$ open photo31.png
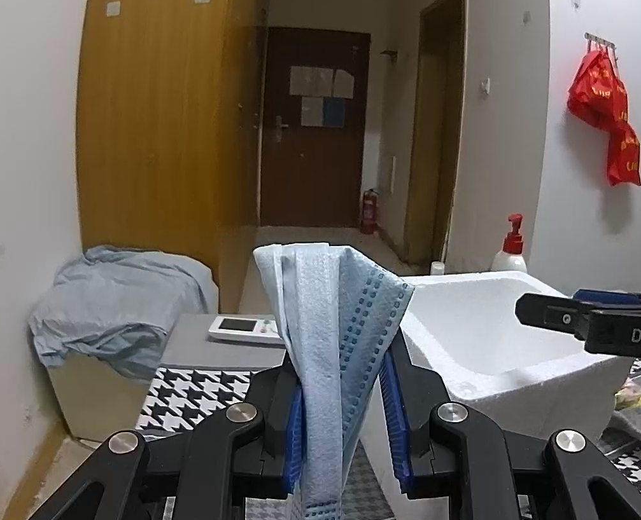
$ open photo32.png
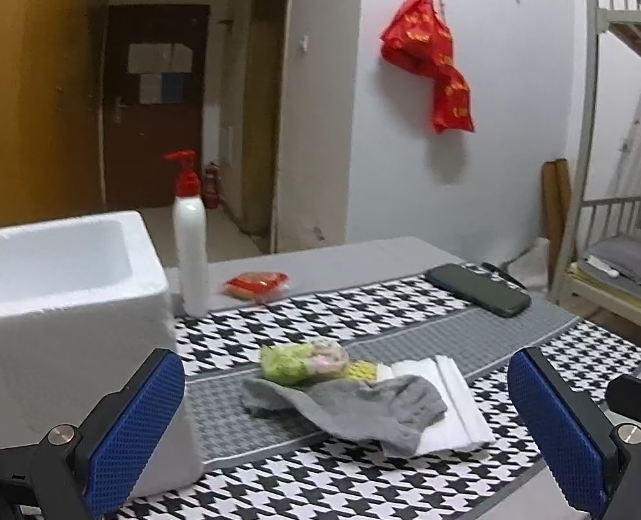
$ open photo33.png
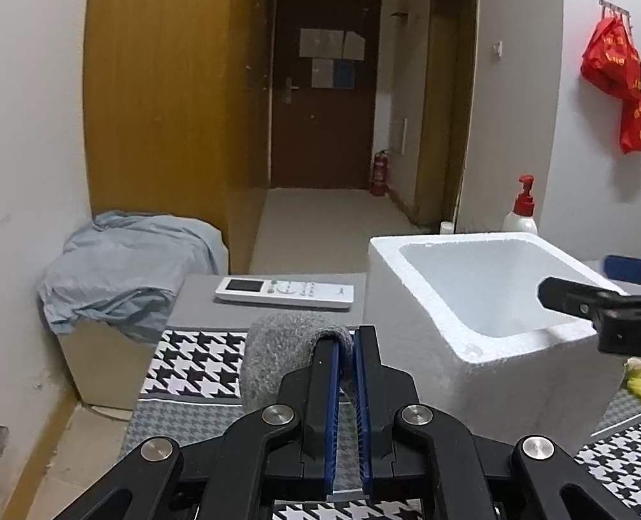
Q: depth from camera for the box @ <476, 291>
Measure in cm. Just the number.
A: 35.8
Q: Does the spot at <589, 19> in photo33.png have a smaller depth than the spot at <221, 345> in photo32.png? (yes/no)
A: No
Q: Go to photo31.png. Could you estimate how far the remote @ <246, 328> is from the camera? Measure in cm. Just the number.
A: 54.2
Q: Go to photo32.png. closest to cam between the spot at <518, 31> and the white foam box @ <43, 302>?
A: white foam box @ <43, 302>
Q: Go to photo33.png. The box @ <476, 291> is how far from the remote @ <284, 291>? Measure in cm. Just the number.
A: 26.8
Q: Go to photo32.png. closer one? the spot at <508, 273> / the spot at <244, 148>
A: spot at <508, 273>
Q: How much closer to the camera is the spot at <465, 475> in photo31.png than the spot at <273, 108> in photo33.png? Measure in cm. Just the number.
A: 361.7
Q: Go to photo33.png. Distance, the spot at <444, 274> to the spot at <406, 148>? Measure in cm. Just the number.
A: 314.3
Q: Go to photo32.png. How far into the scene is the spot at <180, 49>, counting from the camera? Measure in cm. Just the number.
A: 325.6
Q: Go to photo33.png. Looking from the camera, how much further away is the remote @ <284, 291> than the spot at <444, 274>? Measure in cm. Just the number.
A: 19.3
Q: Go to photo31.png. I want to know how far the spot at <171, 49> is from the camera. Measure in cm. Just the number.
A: 119.9
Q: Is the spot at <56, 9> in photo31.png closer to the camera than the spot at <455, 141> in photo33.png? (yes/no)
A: Yes
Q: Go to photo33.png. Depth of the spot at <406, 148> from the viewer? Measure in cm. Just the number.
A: 326.4
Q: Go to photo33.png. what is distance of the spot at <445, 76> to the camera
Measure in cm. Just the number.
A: 258.0
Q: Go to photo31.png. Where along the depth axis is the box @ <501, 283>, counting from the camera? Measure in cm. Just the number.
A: 35.8
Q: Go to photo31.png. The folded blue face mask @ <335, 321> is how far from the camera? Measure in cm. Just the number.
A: 10.1
